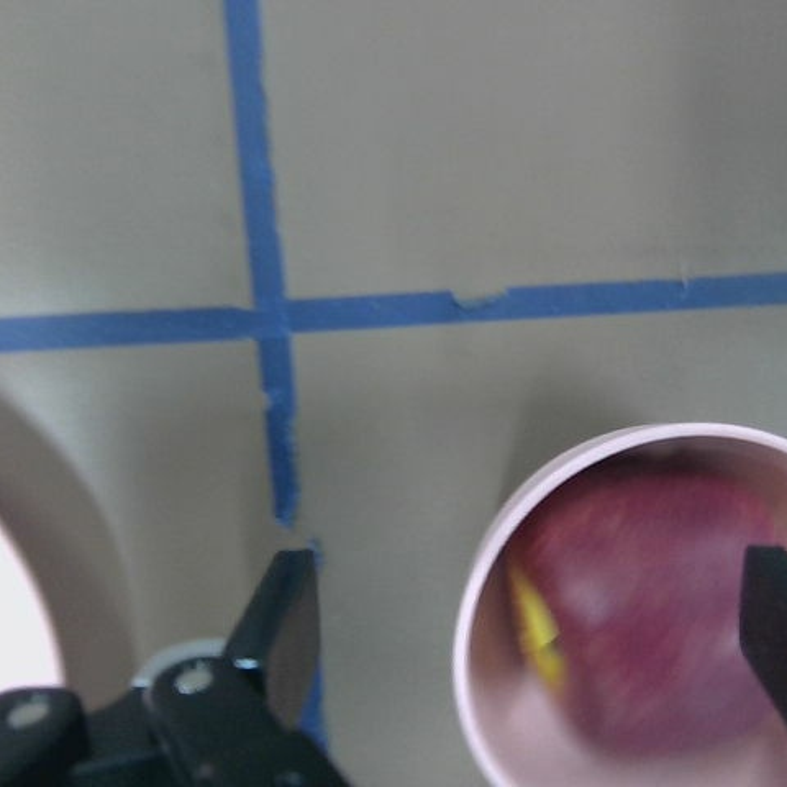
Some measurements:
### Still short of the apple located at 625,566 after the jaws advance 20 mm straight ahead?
yes

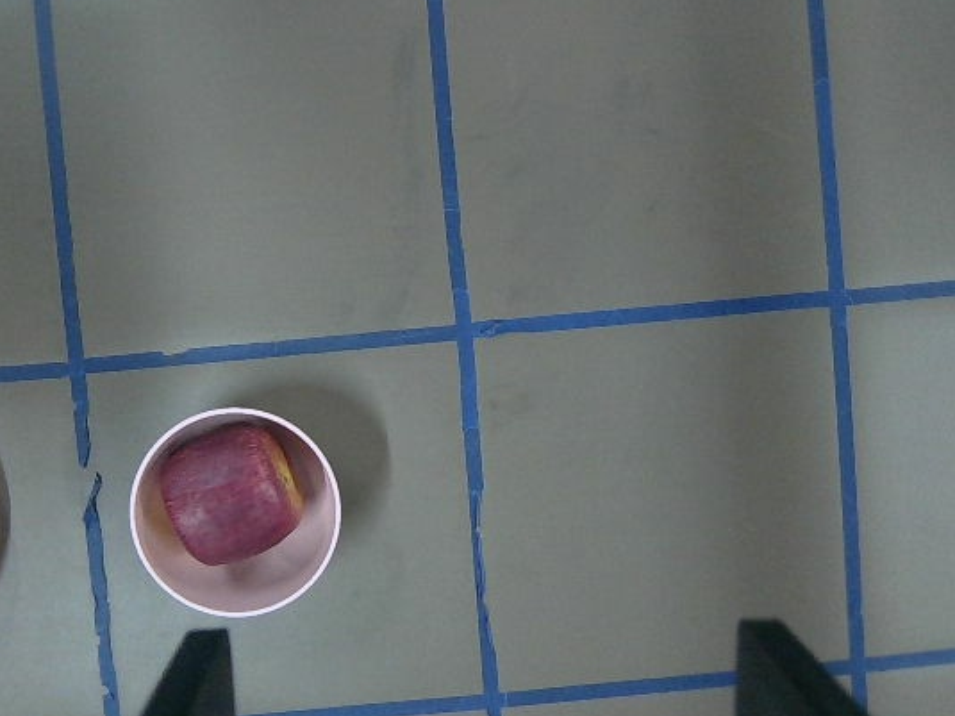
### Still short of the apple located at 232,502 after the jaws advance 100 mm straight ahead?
yes

